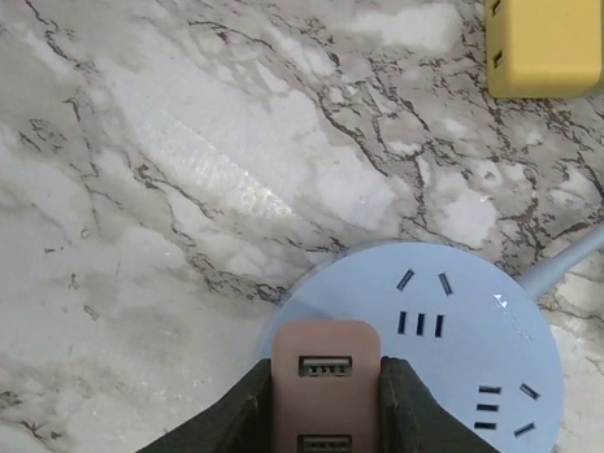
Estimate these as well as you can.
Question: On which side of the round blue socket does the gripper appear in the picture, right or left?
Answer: left

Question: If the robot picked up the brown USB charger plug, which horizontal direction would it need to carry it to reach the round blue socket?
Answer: right

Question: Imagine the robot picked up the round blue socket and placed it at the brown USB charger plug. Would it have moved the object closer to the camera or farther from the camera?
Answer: closer

